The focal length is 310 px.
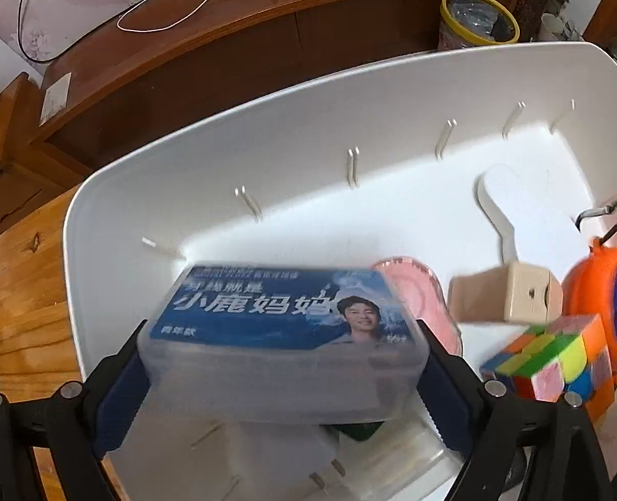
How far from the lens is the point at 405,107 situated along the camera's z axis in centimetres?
12.4

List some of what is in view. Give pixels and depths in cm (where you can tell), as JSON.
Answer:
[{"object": "white bin", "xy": [115, 213], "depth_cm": 11.6}, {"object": "clear plastic box", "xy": [284, 345]}]

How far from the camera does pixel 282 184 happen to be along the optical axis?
0.155 m

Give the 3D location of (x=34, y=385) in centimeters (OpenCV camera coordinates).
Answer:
(-22.7, 11.9, 16.9)

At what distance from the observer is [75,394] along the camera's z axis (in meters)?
0.061

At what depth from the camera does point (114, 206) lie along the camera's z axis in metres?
0.113

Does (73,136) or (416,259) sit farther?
(73,136)

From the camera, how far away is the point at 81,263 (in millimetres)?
98

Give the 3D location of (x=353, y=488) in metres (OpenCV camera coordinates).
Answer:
(0.029, 0.137, 0.141)

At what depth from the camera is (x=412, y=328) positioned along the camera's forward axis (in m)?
0.093

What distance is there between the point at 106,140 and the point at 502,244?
1.075 m

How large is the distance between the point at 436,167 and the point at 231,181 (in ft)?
0.393

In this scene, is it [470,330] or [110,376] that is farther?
[470,330]

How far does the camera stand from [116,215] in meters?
0.117

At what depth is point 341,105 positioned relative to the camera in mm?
112

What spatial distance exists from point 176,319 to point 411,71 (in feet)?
0.402

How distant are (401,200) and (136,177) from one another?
137 millimetres

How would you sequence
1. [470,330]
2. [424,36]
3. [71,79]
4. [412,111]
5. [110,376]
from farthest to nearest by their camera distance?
[424,36]
[71,79]
[470,330]
[412,111]
[110,376]
